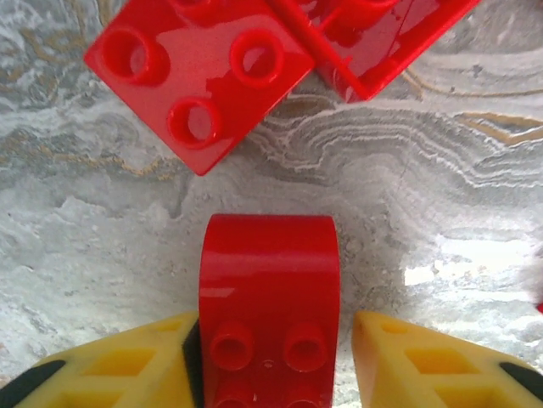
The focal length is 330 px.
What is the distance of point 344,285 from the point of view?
9.3 cm

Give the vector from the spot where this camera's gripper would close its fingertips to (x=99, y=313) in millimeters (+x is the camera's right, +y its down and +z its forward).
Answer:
(-53, -3, 4)

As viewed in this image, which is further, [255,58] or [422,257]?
[422,257]

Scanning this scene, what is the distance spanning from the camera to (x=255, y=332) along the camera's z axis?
73 mm

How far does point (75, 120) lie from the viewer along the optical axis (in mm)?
83

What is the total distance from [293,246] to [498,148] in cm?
5.7

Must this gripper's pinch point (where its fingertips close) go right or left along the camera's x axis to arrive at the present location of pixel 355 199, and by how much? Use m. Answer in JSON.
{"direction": "right", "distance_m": 0.020}

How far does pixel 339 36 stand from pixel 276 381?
0.073 meters

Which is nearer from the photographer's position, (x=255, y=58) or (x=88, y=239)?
(x=255, y=58)

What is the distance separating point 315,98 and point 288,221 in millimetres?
30

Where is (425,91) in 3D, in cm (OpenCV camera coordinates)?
(3.6, -2.7, 8.0)

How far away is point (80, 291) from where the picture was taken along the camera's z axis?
0.095 meters

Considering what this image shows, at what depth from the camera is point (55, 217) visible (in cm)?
8.9

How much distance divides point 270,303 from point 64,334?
7.0 centimetres

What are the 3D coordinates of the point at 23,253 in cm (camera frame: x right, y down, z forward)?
(-7.1, 1.4, 9.2)

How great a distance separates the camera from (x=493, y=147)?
0.083 m

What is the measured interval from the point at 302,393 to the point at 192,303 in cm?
3.9

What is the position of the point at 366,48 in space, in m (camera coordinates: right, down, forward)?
(0.017, -0.029, 0.062)

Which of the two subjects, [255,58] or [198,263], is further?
[198,263]

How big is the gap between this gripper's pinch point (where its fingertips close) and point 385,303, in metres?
0.031

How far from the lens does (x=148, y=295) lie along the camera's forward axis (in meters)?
0.095

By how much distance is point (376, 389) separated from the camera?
71 millimetres

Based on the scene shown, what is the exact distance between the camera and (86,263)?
93mm
